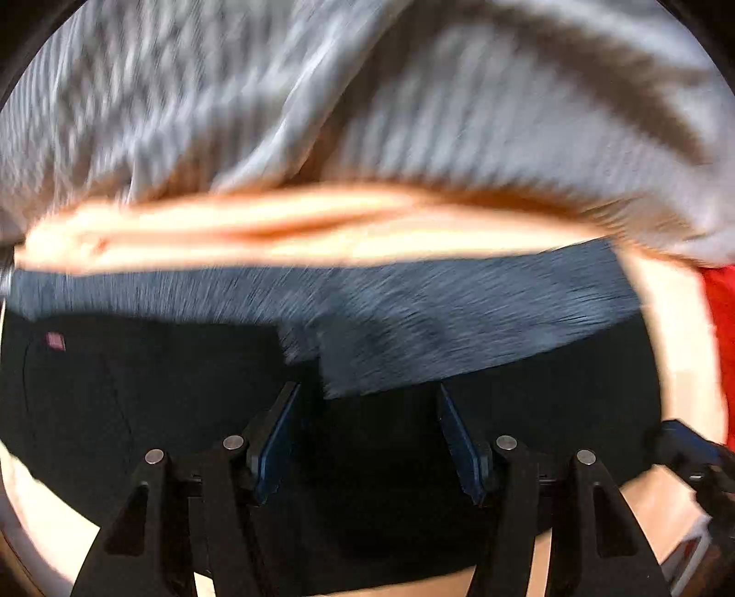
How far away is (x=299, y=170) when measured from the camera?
5.75 inches

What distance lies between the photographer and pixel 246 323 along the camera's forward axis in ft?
0.468

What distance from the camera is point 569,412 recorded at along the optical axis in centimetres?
12.5

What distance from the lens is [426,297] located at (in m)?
0.142

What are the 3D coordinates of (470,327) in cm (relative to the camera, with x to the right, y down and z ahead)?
(4.9, 0.6, 13.8)

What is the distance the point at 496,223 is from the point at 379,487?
162mm

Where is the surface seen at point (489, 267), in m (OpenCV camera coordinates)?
(0.065, -0.027, 0.147)

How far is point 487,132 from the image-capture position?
0.403ft

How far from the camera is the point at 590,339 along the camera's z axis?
13.8 centimetres

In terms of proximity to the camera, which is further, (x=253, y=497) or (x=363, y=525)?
(x=363, y=525)

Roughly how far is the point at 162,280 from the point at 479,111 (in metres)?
0.211

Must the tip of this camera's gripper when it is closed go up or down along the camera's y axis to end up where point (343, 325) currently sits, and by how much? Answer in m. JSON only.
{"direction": "up", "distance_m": 0.030}

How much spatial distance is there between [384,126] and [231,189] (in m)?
0.098

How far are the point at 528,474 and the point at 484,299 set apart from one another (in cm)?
9.5

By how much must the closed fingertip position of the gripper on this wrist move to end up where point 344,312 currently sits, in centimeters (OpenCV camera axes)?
(-1.4, -3.6, 1.3)

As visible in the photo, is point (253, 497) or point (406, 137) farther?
point (406, 137)

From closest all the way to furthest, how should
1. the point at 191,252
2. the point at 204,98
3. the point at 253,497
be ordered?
the point at 253,497 < the point at 204,98 < the point at 191,252

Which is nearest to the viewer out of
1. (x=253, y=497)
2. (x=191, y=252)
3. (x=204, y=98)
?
(x=253, y=497)

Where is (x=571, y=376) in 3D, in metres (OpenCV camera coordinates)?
(0.114, 0.034, 0.132)

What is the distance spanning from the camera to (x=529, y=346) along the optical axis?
0.445 ft

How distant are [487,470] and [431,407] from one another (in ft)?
0.185

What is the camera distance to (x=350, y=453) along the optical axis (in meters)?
0.121

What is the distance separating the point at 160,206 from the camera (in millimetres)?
146

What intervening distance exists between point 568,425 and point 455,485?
7.2 cm

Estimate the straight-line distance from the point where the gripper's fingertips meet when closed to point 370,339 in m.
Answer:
0.025

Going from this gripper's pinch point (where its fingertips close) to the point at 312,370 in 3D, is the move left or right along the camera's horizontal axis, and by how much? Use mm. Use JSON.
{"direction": "left", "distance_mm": 29}
